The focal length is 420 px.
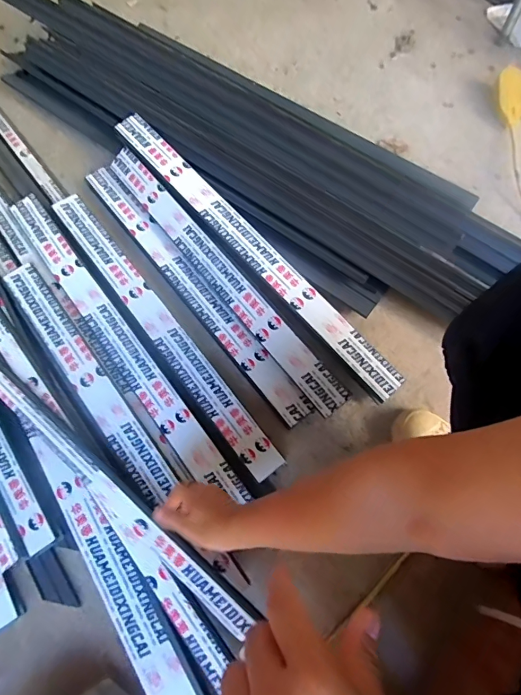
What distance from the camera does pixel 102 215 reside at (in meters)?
0.85

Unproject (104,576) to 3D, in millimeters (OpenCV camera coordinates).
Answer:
(-216, 317, 584)

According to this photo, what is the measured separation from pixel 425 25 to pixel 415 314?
79.9cm

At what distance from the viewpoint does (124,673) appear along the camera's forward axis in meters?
0.58

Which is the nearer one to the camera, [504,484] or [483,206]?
[504,484]

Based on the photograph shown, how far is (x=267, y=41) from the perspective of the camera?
3.413 feet

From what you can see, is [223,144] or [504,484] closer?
[504,484]

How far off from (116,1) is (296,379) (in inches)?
43.75

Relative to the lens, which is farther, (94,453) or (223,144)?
(223,144)

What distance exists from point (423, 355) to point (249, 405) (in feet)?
1.07

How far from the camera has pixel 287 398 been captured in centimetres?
70.2

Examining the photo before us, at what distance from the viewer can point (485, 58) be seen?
100.6 cm

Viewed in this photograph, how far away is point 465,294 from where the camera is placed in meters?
0.71

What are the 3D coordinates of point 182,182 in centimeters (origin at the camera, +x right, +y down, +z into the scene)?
(-14.8, -31.2, 79.9)

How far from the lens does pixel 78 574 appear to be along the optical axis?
633mm

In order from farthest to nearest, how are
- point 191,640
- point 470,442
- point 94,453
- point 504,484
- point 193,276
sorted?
1. point 193,276
2. point 94,453
3. point 191,640
4. point 470,442
5. point 504,484

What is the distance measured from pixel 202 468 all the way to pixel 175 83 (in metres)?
0.73

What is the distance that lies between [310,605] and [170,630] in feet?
0.68

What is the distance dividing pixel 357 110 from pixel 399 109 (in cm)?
9.4

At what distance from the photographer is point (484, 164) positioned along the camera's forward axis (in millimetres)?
887

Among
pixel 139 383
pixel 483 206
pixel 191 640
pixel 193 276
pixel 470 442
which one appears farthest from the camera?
pixel 483 206

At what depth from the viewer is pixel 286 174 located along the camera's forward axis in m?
0.78

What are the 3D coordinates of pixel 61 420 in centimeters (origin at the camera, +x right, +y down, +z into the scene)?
(-30.0, 11.1, 63.9)
